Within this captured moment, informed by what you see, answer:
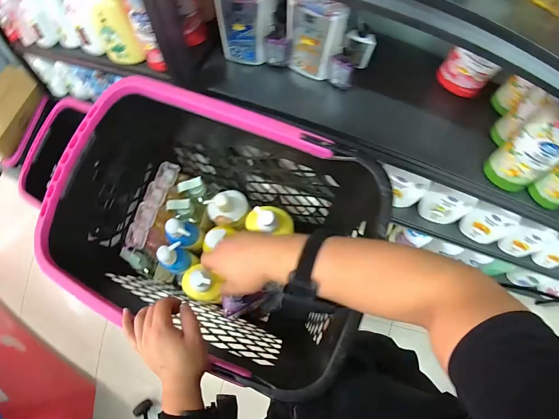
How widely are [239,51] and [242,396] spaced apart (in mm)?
591

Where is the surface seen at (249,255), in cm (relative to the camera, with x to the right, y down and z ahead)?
(-3.8, 5.5, 41.5)

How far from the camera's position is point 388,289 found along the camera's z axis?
320mm

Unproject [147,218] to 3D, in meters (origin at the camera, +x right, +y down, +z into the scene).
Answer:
(-0.297, 0.018, 0.719)

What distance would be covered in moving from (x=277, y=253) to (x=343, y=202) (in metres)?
0.267

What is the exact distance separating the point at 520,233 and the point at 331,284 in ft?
2.288

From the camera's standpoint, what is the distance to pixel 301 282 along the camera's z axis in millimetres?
372

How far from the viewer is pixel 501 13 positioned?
1.031 ft

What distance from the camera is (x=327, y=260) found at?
1.177ft

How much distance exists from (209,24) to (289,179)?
51.0 centimetres

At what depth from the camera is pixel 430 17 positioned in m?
0.299

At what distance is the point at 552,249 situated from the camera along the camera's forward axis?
71.7 cm

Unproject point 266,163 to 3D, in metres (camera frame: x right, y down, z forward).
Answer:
(-0.037, -0.122, 0.921)

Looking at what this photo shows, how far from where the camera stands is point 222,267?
45.4cm

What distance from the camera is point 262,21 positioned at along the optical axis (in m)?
0.540

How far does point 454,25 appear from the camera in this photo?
29.3cm

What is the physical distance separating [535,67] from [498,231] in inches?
24.53
